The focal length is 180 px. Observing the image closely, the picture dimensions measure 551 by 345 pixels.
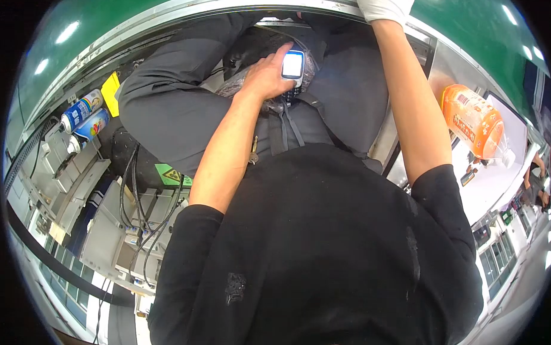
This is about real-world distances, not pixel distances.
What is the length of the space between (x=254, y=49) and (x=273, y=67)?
0.689 metres

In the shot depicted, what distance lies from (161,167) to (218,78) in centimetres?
45.0

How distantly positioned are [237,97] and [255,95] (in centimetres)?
3.5

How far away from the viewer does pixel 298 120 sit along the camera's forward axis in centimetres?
34.5

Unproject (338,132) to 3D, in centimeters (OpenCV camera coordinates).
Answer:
(11.5, -7.3, 31.4)

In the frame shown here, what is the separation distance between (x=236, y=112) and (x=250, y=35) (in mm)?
815

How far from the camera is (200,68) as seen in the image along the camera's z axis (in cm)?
29.5

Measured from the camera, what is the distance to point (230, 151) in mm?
285

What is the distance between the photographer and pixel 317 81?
1.112 feet

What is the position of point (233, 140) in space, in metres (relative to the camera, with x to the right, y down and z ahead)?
(-0.069, -0.051, 0.291)

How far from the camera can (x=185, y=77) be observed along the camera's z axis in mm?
282

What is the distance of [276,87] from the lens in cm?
32.5

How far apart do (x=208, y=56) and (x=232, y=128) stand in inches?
6.56

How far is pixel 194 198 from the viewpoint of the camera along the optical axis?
26.1 cm

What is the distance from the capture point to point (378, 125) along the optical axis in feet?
1.141

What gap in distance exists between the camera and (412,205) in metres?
0.175

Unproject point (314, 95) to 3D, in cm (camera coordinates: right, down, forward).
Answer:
(7.6, -15.1, 33.1)
